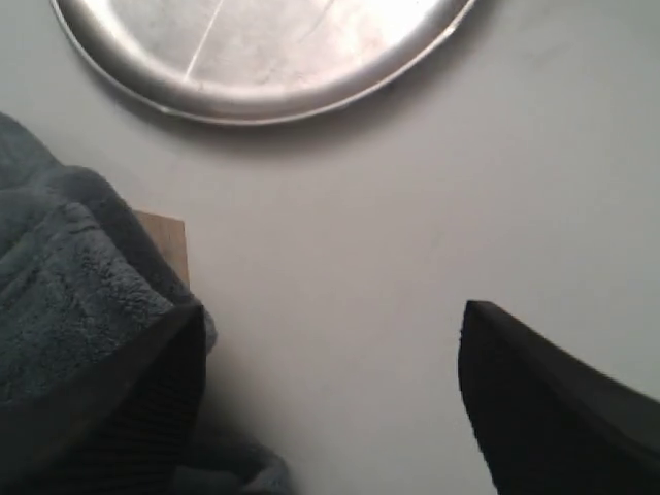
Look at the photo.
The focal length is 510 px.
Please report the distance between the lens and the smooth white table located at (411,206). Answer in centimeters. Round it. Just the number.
24
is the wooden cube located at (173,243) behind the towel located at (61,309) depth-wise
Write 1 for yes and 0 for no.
1
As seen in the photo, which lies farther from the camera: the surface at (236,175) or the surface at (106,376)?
surface at (236,175)
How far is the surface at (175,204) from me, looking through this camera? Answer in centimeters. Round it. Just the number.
26
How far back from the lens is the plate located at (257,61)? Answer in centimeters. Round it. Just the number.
26
